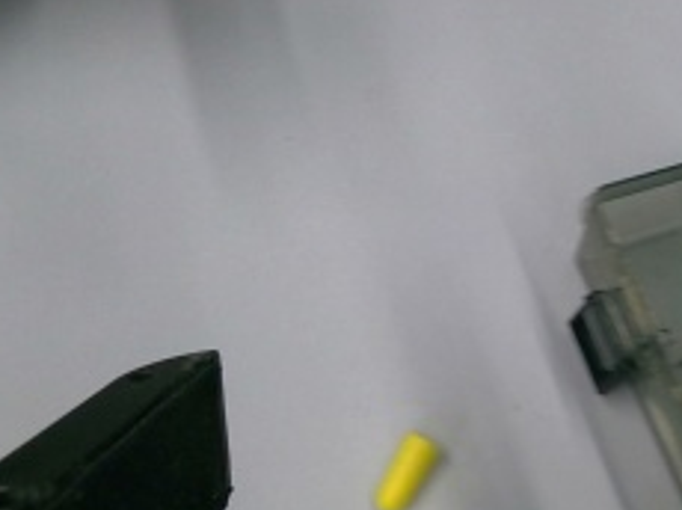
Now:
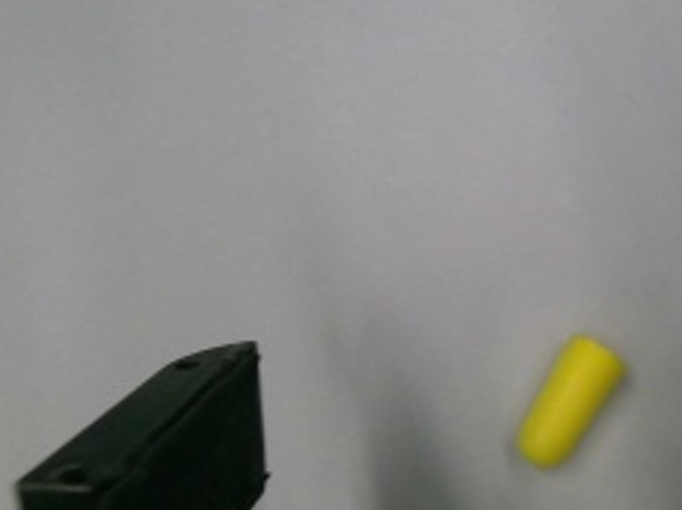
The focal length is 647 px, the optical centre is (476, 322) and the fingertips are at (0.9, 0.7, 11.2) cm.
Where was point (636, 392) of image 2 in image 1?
[451, 466]
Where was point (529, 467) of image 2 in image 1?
out of view
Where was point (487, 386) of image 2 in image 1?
[353, 466]
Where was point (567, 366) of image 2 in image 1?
[404, 450]
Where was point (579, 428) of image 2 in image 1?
[413, 490]
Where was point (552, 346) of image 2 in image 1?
[394, 438]
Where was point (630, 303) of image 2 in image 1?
[445, 409]
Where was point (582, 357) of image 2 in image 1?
[413, 445]
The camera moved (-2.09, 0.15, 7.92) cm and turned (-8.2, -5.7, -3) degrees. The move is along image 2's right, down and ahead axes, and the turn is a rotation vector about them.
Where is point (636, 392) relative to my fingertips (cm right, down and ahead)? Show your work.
Match in image 1: (451, 466)
Lens distortion: small
Without the rotation = (451, 466) rotated by (8.2, 5.7, 3) degrees = (510, 371)
Disparity in x = 510 − 636 = -126 px
Pixels from centre = 510 − 476 = 34 px
Depth = (focal length × move right − pixels from centre × move ahead) ÷ disparity = (647 × (-2.09) − 34 × 7.92) ÷ (-126) = (-1352.23 − 269.28) ÷ (-126) = -1621.51 ÷ (-126) = 12.9 cm
Right of the camera = (x − centre x) × depth ÷ focal length = (636 − 476) × 12.9 ÷ 647 = 3.2 cm
Down from the camera = (y − centre y) × depth ÷ focal length = (392 − 322) × 12.9 ÷ 647 = 1.4 cm
From the fingertips = (right, down, depth) − fingertips = (3.2, 1.4, 12.9) − (0.9, 0.7, 11.2) = (2.3, 0.7, 1.7) cm
Between the fingers? maybe
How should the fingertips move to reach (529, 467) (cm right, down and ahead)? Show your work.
Match in image 1: out of view, so can't triangulate
Estimated depth ≈ 12.5 cm
Right of the camera = (x − centre x) × depth ÷ focal length = (529 − 476) × 12.5 ÷ 647 = 1.0 cm
Down from the camera = (y − centre y) × depth ÷ focal length = (467 − 322) × 12.5 ÷ 647 = 2.8 cm
From the fingertips = (right, down, depth) − fingertips = (1.0, 2.8, 12.5) − (0.9, 0.7, 11.2) = (0.1, 2.1, 1.3) cm
Between the fingers? no
